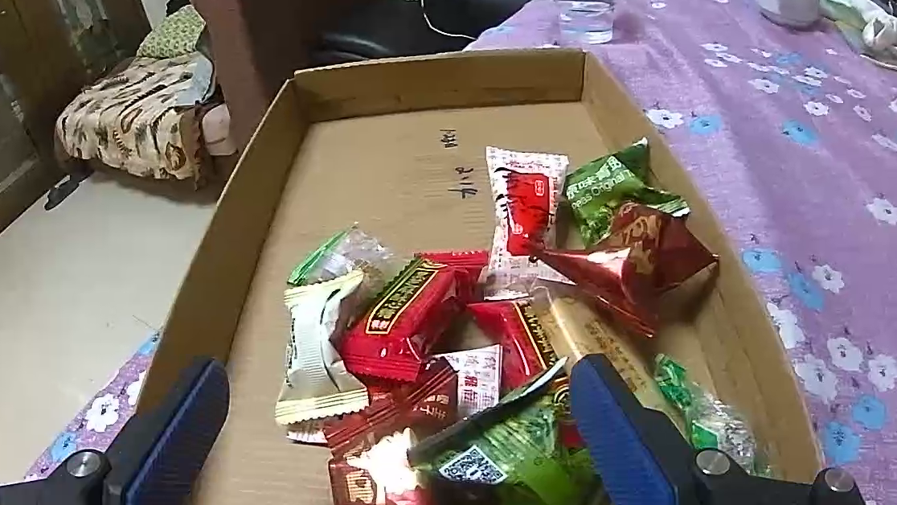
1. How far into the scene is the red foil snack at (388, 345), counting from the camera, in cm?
It's about 15.4 cm away.
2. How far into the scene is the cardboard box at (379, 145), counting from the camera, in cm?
It's about 30.1 cm away.
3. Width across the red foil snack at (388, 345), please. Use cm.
Best guess: 2.4 cm.
